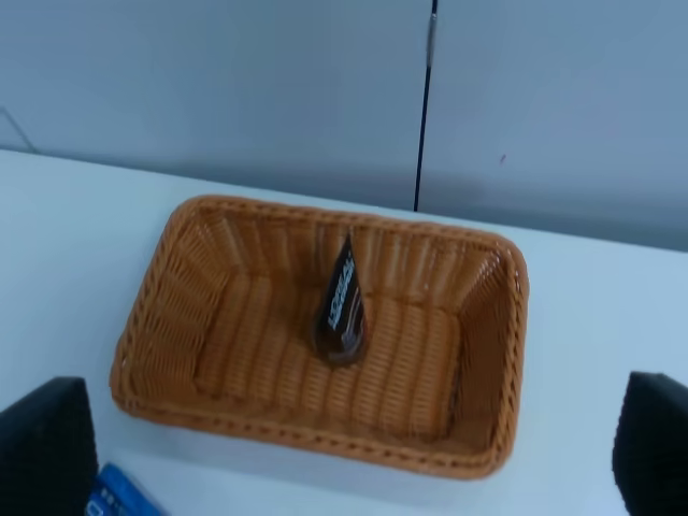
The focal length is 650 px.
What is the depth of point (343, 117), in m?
0.561
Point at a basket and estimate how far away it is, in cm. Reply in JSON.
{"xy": [216, 357], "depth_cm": 55.9}
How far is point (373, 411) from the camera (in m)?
0.533
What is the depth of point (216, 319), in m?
0.577
